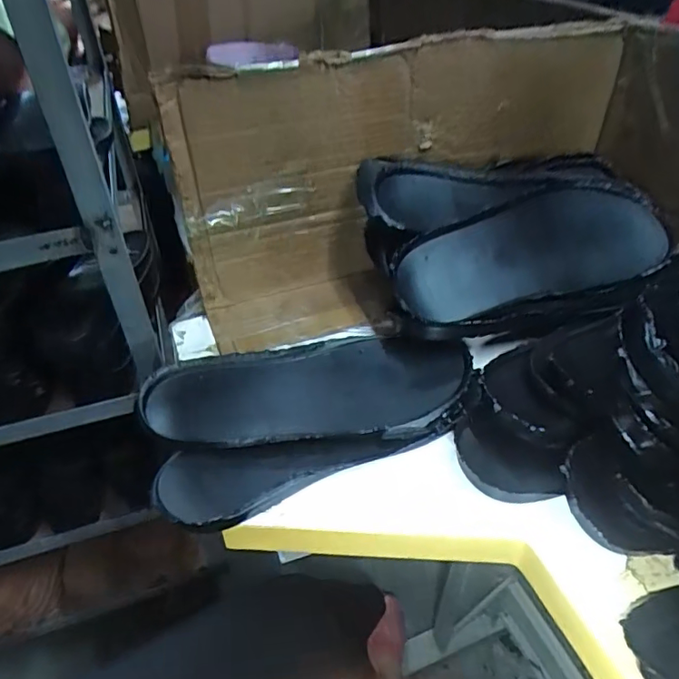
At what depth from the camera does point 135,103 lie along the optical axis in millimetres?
1164

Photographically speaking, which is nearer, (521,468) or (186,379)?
(521,468)

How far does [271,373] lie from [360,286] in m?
0.18

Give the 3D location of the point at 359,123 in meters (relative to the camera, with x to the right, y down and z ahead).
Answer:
(0.021, -0.226, 0.564)

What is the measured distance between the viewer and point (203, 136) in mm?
546

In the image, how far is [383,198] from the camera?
54.6cm

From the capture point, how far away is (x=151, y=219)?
4.657ft

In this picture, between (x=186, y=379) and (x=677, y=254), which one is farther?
(x=677, y=254)

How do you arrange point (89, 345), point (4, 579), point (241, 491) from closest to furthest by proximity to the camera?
point (241, 491), point (89, 345), point (4, 579)

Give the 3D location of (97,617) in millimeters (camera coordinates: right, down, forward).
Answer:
(-449, 516, 998)

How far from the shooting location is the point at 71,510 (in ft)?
2.64

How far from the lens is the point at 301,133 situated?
0.55 metres

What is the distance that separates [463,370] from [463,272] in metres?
0.10

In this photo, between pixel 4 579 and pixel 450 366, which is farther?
pixel 4 579

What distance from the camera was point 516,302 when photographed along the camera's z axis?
0.51 metres

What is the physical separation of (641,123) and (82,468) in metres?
0.84

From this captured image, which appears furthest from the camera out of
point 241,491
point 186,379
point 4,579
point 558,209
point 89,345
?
point 4,579

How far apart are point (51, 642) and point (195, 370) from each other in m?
0.81

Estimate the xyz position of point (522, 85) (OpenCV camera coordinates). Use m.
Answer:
(0.202, -0.281, 0.595)

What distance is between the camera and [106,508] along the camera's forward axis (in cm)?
81.2

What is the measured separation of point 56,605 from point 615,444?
98.7cm

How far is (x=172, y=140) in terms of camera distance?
0.53 metres

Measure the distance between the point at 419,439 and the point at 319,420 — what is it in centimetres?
8.4
